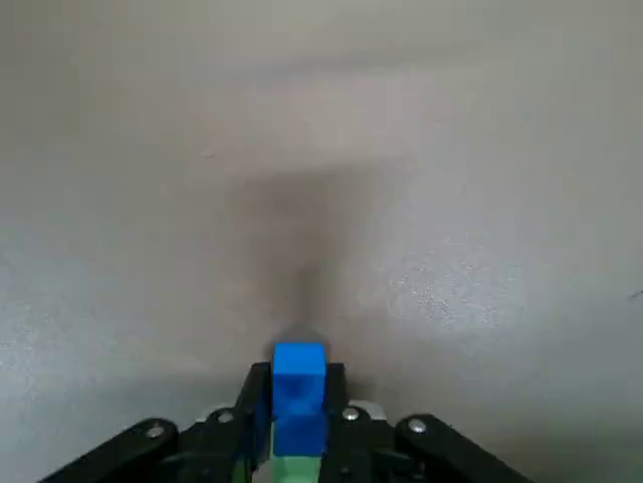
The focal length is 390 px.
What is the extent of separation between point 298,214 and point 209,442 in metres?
0.08

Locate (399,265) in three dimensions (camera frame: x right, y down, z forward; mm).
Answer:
(29, 8, 150)

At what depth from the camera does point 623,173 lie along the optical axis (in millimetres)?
147

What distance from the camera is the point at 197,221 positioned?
5.47 inches

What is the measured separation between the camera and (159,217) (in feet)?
0.45

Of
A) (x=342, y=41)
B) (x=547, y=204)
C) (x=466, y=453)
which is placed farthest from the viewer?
(x=547, y=204)

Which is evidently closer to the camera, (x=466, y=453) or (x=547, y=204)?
(x=466, y=453)

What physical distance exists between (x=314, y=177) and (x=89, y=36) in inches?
3.25

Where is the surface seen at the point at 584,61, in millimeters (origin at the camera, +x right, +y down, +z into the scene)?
(91, -63, 135)

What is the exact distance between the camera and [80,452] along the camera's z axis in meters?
0.16

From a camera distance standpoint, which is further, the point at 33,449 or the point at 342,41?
the point at 33,449

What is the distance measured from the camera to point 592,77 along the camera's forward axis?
0.14 metres

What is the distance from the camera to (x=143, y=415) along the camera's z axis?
15.9cm

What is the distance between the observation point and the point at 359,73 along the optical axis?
0.13 metres

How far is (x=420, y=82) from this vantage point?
132mm

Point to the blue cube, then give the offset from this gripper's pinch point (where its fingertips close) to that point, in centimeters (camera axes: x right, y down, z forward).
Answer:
(298, 390), offset (0.0, -0.4, -2.3)

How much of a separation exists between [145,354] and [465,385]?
0.13 meters

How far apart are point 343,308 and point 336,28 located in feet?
0.33
